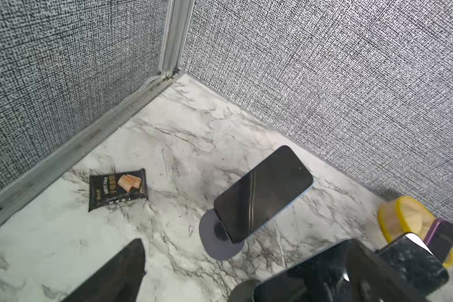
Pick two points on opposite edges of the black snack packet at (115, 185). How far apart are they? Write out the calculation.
Real size ≈ 4.2 cm
Edges: (114, 173), (118, 202)
Apparent size = √((118 − 114)² + (202 − 173)²) = 29 px
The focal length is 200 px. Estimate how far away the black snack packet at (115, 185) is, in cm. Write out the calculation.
Depth = focal length × real size ÷ apparent size = 200 × 4.2 ÷ 29 = 29.0 cm
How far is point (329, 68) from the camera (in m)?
0.49
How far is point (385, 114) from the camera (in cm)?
51.6
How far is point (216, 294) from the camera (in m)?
0.29
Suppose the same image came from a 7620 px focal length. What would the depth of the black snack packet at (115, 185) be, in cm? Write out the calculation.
Depth = focal length × real size ÷ apparent size = 7620 × 4.2 ÷ 29 = 1103.6 cm
